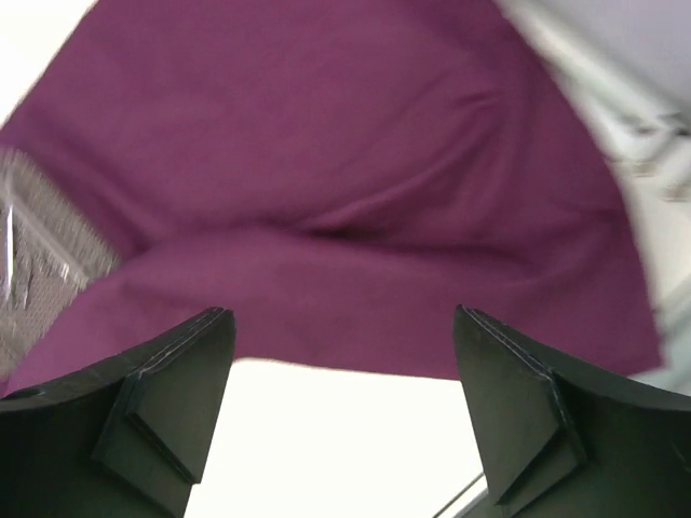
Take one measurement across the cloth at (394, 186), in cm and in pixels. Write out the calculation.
True size ≈ 49.1 cm
Edges: (66, 194), (613, 181)
Apparent size = √((613 - 66)² + (194 - 181)²) = 547 px
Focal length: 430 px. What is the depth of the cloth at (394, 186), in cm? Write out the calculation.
Distance = focal length × true size / apparent size = 430 × 49.1 / 547 = 38.6 cm
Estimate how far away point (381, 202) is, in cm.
34.7
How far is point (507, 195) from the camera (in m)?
0.322
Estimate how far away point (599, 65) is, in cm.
30.8
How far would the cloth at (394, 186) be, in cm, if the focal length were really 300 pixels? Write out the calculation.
Distance = focal length × true size / apparent size = 300 × 49.1 / 547 = 26.9 cm
